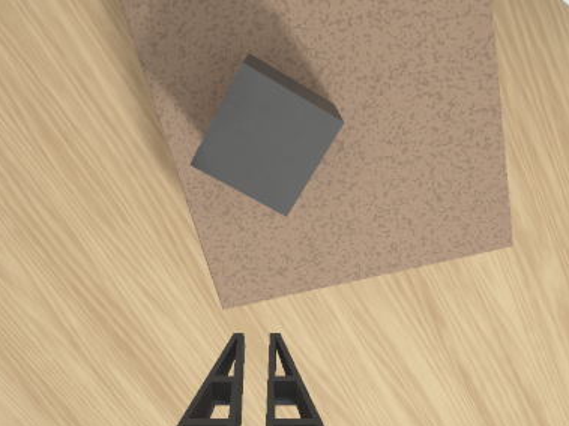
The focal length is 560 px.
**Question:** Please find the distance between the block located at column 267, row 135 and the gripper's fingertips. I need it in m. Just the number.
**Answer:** 0.060

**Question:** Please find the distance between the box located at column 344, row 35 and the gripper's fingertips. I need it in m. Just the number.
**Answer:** 0.106

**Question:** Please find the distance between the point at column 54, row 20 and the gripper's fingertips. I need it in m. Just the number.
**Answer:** 0.179

